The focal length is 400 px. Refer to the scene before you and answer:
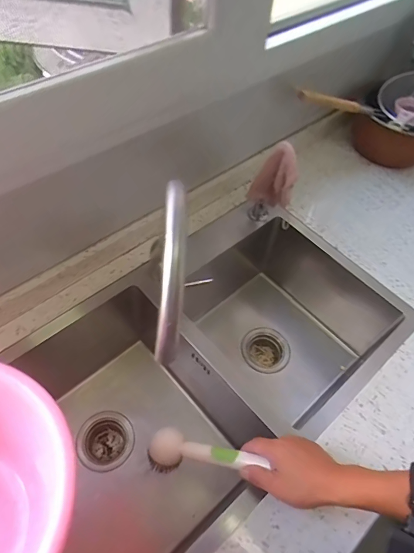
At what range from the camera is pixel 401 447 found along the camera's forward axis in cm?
60.4

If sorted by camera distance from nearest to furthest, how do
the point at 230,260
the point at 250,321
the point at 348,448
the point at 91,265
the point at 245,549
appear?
the point at 245,549 → the point at 348,448 → the point at 91,265 → the point at 230,260 → the point at 250,321

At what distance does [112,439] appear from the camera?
0.82 meters

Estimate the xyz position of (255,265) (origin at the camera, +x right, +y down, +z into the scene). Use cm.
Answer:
(13.2, -2.9, 107.3)

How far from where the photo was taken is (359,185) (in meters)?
0.90

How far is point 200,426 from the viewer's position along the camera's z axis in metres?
0.81

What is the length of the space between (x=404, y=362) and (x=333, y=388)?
8.60 inches

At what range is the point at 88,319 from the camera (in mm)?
1365

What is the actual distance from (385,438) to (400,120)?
2.163ft

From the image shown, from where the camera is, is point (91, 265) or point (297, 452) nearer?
point (297, 452)

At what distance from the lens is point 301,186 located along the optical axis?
0.91 metres

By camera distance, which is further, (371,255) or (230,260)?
(230,260)

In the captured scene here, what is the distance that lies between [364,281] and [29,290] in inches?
24.37

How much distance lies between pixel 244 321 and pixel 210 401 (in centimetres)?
46.2

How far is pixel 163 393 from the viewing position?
843mm

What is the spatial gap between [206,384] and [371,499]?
0.39 metres

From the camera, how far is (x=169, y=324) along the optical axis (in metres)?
0.38

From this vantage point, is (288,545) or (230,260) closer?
(288,545)

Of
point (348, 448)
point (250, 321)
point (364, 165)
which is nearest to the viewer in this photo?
point (348, 448)

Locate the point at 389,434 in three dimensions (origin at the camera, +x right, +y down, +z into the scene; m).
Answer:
(0.283, 0.244, 0.616)

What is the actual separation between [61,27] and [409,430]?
31.37 inches

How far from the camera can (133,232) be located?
75.3 cm

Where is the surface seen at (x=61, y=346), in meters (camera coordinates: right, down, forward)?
(-0.503, 0.242, 1.369)
